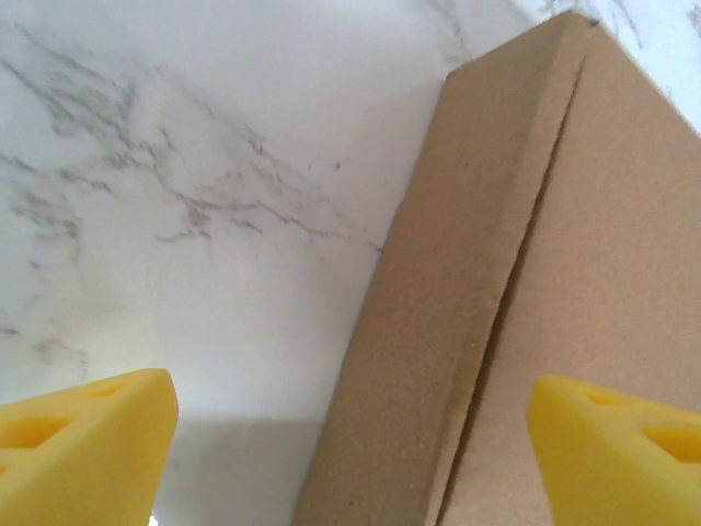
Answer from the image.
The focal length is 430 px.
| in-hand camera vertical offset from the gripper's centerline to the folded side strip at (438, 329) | up by 4 millimeters |
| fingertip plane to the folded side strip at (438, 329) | 18 millimeters |
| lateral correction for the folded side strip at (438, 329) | right |
